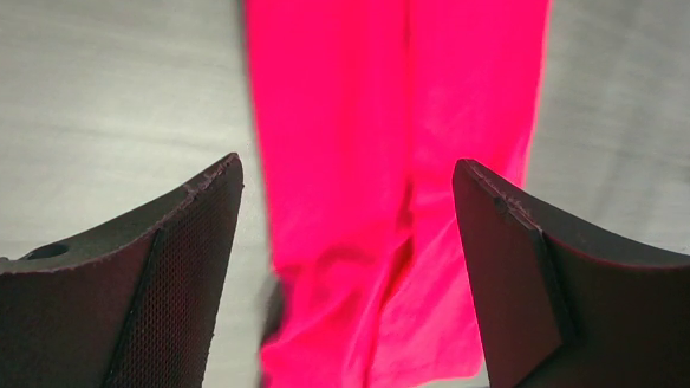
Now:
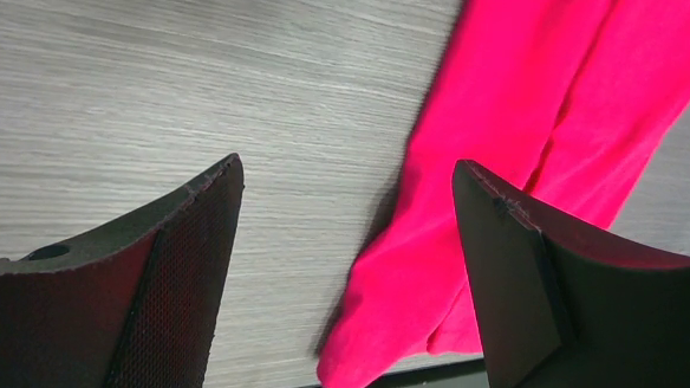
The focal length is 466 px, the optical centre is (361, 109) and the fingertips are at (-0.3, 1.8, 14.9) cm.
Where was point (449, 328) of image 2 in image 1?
[380, 373]
